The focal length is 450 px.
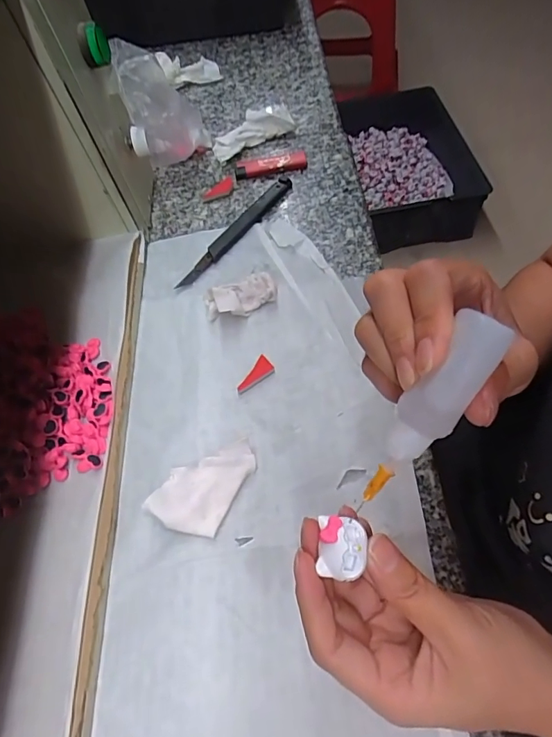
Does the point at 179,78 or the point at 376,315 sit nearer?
the point at 376,315

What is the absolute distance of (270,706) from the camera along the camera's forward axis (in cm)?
25.3

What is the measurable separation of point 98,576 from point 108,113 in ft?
1.237

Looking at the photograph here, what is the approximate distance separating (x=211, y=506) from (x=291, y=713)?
4.83 inches

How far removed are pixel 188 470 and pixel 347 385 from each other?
132 mm

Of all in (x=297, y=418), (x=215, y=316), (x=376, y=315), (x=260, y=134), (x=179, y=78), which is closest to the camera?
(x=376, y=315)

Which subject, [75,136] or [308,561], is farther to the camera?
[75,136]

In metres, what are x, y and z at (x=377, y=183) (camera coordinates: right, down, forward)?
(0.378, -0.688, 1.691)

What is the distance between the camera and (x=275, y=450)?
1.067 ft

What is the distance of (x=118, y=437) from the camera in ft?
1.077

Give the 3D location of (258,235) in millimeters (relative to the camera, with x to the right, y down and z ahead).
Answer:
(-17, -130, 443)

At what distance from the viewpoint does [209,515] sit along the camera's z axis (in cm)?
30.0

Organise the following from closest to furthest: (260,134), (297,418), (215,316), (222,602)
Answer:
(222,602) → (297,418) → (215,316) → (260,134)

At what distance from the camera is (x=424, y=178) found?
5.842 feet

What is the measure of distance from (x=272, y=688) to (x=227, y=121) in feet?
1.931

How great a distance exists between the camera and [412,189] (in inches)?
67.76

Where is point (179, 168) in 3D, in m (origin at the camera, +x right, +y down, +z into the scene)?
(-0.109, -0.225, 0.513)

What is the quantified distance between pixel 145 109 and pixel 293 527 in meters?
0.378

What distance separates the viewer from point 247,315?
0.390 metres

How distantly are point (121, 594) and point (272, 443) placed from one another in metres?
0.137

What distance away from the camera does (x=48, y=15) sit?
0.309 m

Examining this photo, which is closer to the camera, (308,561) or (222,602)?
(308,561)

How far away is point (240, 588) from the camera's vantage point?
28.4cm
